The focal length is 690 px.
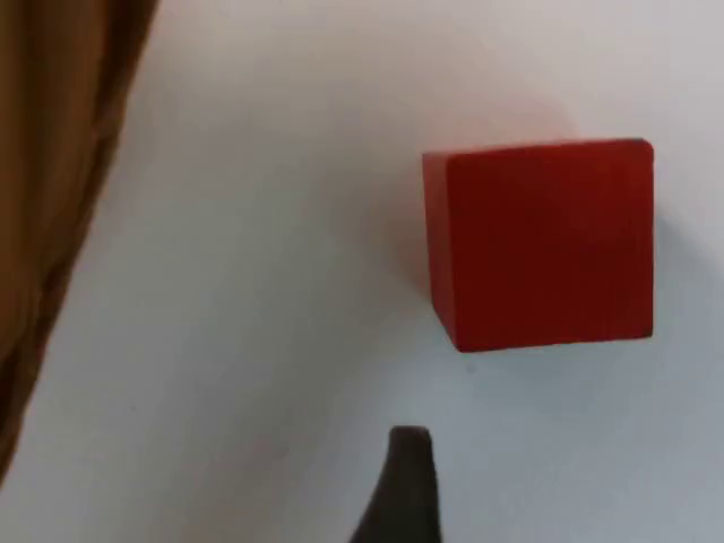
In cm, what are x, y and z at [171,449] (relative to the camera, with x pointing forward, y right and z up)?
(22.4, -6.1, -5.1)

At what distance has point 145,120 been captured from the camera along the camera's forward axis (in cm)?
20.5

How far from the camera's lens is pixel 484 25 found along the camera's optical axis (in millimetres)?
200

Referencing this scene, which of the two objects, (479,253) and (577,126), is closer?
(479,253)

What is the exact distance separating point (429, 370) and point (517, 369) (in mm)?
28

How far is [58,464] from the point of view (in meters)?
0.225

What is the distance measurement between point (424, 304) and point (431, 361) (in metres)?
0.019

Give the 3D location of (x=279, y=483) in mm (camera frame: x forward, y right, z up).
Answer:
(226, -26, -63)

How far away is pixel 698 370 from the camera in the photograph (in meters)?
0.220

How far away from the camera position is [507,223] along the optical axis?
160 mm

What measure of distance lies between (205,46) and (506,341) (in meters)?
0.120

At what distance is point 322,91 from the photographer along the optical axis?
8.00 inches

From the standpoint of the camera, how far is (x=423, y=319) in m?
0.216

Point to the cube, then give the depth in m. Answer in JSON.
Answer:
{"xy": [544, 243], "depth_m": 0.161}

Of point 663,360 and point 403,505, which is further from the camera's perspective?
point 663,360

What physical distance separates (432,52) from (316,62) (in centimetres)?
3.4

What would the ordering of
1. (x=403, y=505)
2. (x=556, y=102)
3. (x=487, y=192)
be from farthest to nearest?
(x=556, y=102) > (x=487, y=192) > (x=403, y=505)

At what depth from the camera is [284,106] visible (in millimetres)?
204
